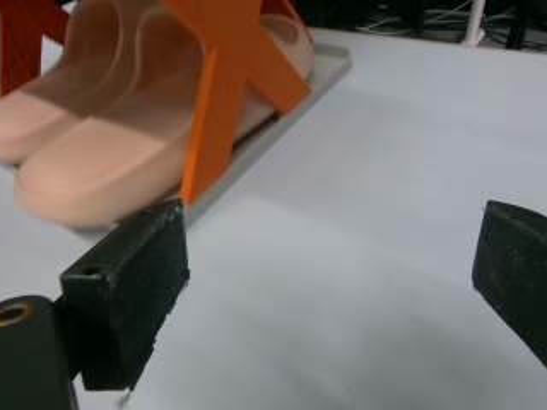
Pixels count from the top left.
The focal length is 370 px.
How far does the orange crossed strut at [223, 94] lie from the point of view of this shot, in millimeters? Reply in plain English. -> From the lens, the orange crossed strut at [223, 94] is about 213 millimeters away.
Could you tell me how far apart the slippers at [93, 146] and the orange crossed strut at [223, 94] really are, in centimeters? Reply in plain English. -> Going straight from the slippers at [93, 146] to the orange crossed strut at [223, 94] covers 8.9 centimeters.
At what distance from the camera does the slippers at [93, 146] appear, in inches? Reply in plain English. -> The slippers at [93, 146] lies at roughly 9.2 inches from the camera.
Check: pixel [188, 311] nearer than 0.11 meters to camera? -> no
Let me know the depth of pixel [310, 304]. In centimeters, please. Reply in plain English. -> The z-distance from the camera to pixel [310, 304] is 18.0 centimeters.
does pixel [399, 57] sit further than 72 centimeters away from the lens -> no
